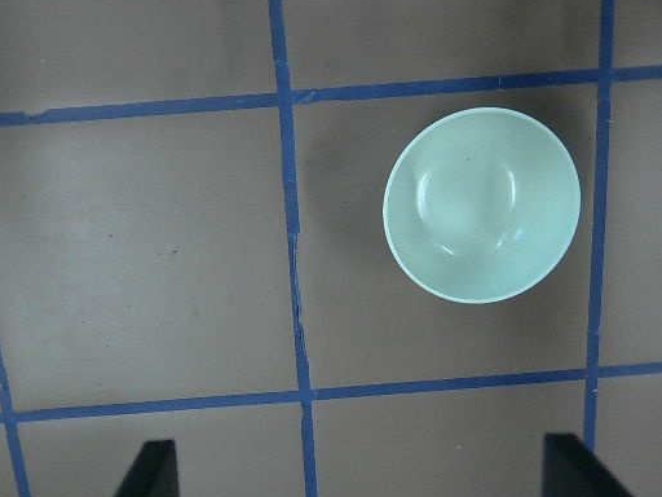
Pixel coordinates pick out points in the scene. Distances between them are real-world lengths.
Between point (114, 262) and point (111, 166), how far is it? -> 7.5 cm
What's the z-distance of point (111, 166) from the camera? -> 44.8 cm
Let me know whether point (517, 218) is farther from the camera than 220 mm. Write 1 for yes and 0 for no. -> 1
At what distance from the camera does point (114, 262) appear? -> 46.7 cm
